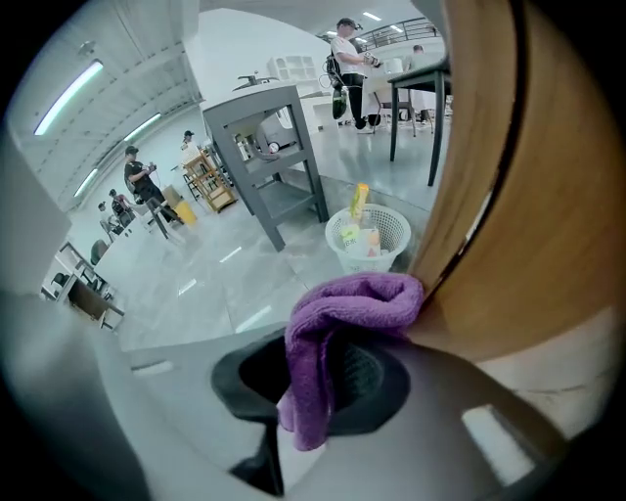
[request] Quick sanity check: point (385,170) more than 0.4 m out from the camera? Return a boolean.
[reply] True
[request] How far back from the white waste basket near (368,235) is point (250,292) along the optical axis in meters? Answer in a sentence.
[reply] That's about 0.219 m.
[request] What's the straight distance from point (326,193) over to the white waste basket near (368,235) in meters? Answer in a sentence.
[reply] I'd say 0.438 m.
